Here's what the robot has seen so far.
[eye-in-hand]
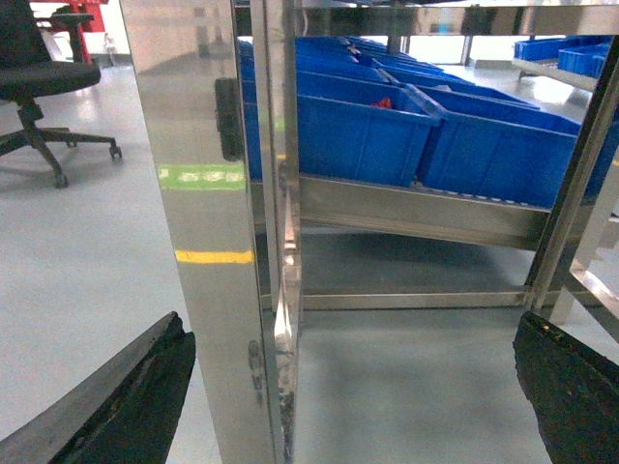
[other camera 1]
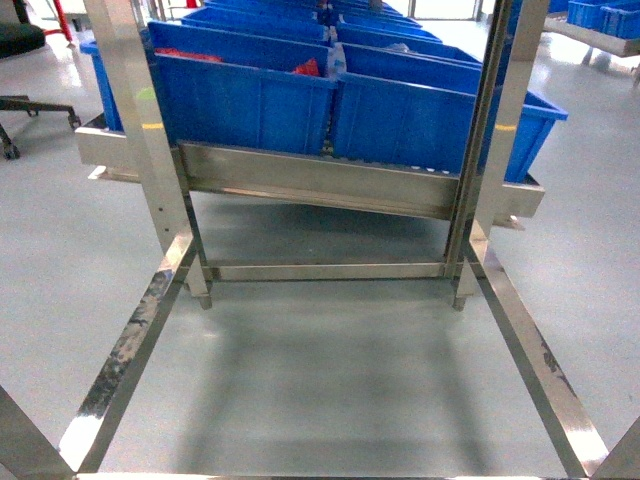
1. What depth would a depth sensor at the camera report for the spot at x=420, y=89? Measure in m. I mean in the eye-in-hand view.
1.072
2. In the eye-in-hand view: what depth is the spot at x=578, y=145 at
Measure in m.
0.740
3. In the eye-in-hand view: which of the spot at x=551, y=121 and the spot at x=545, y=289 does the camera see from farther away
spot at x=551, y=121
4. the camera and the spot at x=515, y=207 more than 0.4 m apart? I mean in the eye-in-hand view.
yes
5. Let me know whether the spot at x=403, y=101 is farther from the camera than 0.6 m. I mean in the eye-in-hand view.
yes
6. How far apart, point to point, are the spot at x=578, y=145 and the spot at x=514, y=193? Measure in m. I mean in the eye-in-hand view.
0.183
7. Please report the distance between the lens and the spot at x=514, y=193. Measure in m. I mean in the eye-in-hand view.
0.901
